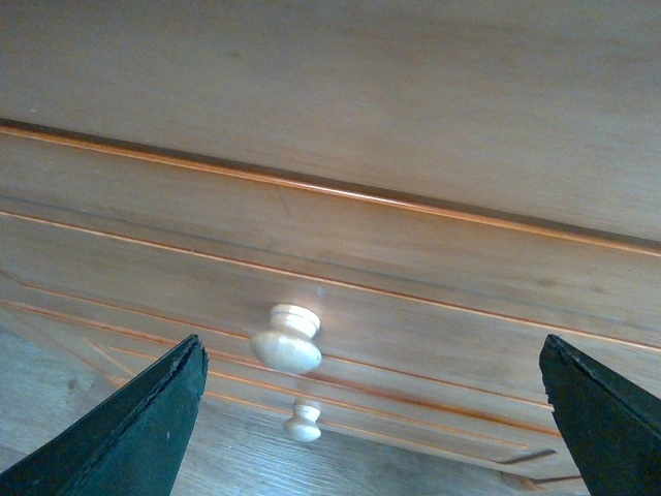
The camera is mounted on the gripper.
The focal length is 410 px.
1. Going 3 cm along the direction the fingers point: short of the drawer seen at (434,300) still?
nope
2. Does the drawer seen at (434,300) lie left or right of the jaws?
right
